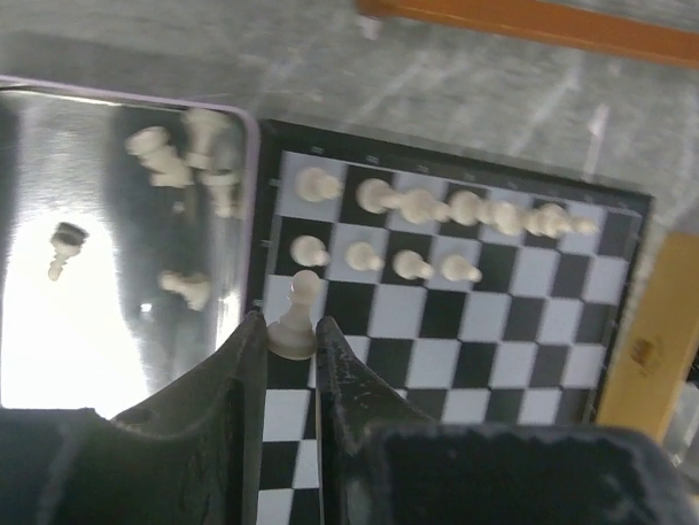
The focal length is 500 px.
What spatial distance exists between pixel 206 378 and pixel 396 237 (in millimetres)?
203

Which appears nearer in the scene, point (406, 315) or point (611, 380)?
point (406, 315)

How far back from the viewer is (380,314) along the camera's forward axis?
0.952 feet

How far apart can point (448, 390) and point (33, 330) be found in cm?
24.0

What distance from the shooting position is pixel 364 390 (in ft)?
0.288

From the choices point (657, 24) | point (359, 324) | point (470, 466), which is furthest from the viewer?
point (657, 24)

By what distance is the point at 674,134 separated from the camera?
37.5 centimetres

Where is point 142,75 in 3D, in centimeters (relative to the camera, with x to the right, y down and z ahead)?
(-10.0, -9.0, 23.1)

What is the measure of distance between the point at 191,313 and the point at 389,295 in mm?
112

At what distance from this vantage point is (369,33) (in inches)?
10.66

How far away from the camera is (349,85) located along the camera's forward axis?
0.272 m

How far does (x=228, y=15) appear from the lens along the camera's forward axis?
0.790 feet

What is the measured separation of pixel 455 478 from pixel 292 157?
232 millimetres

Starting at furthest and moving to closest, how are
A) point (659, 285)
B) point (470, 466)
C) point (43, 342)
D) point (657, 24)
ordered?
point (659, 285) > point (657, 24) > point (43, 342) > point (470, 466)

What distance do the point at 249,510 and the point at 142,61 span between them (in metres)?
0.214

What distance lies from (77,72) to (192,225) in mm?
88

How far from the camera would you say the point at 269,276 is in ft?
0.852

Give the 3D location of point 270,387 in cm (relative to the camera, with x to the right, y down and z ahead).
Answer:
(-4.4, 7.0, 27.3)

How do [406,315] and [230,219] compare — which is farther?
[406,315]

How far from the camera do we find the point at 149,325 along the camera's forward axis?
0.254 meters

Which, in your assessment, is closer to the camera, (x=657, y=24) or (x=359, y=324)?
(x=359, y=324)

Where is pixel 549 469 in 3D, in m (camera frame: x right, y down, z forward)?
(0.013, 0.014, 0.033)

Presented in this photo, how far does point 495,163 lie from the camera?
1.048 feet
